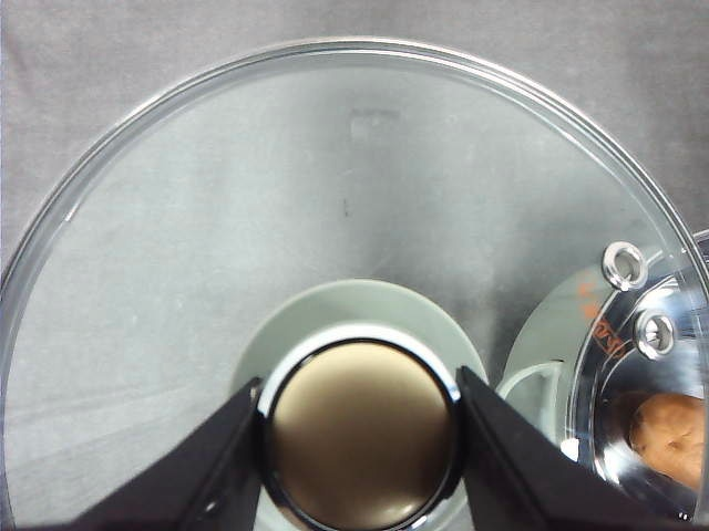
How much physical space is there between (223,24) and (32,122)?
0.186m

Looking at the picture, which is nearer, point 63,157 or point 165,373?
point 165,373

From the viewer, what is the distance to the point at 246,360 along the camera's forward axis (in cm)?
12.0

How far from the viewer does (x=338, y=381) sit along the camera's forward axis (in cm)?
9.9

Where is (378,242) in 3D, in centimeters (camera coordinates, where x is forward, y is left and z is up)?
(42.1, -0.8, 1.9)

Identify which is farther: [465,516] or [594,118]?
[594,118]

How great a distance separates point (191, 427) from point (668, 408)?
33.2cm

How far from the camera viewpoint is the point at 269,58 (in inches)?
6.55

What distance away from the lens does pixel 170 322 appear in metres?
0.403

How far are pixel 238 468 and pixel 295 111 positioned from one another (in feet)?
1.297

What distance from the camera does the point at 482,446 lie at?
0.089m

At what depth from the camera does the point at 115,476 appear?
1.239 feet

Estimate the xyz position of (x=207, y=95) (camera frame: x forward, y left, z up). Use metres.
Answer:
(0.168, 0.054, 0.057)

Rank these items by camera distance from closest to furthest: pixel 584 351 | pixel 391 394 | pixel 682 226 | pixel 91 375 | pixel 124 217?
pixel 391 394
pixel 682 226
pixel 584 351
pixel 91 375
pixel 124 217

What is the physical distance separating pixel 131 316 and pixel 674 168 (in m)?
0.470

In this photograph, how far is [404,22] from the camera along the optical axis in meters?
0.464

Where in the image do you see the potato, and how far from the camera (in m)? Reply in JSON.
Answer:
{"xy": [667, 431], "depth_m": 0.305}

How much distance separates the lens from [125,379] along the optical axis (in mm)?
393
